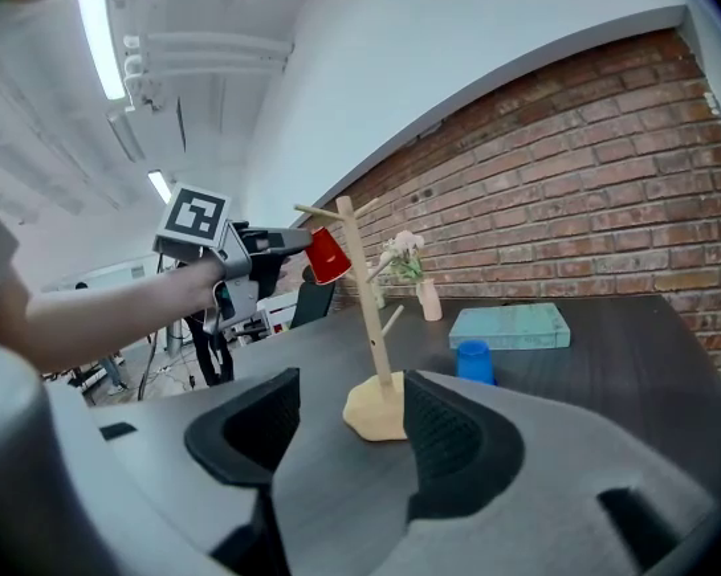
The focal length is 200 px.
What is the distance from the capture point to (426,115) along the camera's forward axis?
0.523 meters

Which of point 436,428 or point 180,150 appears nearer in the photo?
point 436,428

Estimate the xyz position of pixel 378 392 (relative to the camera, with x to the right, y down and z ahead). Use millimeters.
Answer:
(33, 188, 338)

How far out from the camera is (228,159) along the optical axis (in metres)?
2.608

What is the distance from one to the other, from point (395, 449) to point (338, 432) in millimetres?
93

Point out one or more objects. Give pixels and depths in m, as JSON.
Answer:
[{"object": "tree", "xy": [371, 338], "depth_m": 0.295}, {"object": "blue cup", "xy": [475, 362], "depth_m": 0.271}, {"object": "red cup", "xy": [328, 256], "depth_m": 0.300}]

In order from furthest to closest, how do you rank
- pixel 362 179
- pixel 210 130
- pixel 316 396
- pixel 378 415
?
pixel 210 130 > pixel 362 179 > pixel 316 396 > pixel 378 415

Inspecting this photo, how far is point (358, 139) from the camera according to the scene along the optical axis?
774mm

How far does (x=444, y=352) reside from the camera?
431mm

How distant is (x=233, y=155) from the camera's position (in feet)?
8.396

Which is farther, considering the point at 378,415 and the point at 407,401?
the point at 378,415

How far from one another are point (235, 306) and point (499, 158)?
0.797m

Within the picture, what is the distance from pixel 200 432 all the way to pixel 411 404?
91 millimetres

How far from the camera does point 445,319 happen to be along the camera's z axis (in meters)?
0.613

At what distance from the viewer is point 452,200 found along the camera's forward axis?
2.244 feet

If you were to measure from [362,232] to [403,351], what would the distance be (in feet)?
2.728

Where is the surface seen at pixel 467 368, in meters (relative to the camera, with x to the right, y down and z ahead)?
(0.163, 0.125, 0.279)

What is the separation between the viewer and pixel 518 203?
0.508m
